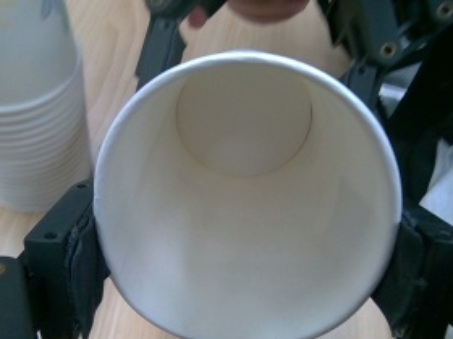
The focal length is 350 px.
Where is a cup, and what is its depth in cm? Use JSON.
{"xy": [246, 204], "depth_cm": 13.6}
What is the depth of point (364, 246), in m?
0.084
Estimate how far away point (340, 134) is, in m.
0.096
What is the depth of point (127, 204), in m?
0.093
